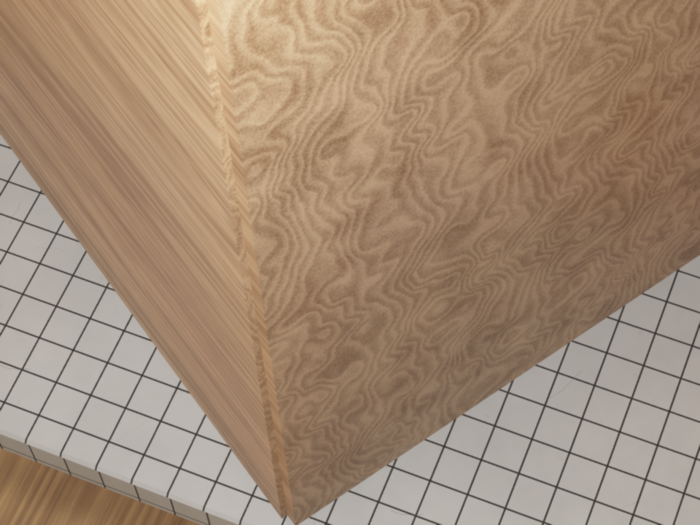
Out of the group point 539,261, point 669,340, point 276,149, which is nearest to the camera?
point 276,149

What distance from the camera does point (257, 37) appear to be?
557 millimetres

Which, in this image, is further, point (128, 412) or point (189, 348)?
point (128, 412)

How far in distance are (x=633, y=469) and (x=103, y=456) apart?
27.6 cm

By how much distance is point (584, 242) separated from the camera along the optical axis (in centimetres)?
86.2

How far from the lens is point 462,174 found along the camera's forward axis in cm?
72.2

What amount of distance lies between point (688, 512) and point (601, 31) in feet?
1.026

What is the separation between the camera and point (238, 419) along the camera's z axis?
2.843 ft

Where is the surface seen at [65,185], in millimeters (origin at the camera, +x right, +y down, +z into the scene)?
(-148, -40, 932)

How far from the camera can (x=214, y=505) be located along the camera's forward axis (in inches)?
36.26

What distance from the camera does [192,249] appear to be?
740 mm

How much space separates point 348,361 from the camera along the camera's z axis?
0.794 metres

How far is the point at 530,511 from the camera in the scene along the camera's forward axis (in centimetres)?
91.5

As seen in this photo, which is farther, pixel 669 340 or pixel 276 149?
pixel 669 340

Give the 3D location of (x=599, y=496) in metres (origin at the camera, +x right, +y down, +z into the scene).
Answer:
(0.128, 0.120, 0.918)

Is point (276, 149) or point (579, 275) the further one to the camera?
point (579, 275)

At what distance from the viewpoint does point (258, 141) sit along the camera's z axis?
0.604 metres

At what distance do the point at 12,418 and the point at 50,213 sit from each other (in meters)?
0.127

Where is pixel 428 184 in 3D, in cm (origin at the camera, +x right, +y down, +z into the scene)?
(3.1, -3.1, 70.9)

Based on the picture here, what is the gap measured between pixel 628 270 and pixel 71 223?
0.305m

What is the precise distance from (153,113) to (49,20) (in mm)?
99

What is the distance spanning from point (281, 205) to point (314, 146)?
0.099ft

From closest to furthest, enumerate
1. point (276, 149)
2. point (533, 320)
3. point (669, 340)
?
point (276, 149) < point (533, 320) < point (669, 340)
